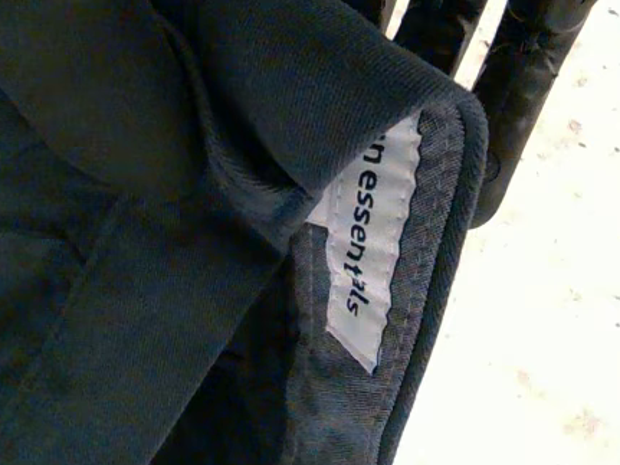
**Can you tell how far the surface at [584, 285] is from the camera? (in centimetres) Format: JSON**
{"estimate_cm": 59.8}

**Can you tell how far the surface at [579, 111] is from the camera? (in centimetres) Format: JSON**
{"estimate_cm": 59.3}

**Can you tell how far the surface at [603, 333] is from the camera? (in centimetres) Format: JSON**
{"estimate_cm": 59.3}

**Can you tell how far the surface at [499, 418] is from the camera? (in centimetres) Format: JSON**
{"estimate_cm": 63.1}

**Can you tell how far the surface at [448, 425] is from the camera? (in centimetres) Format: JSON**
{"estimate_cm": 65.0}

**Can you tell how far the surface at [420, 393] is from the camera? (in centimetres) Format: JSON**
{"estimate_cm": 66.0}

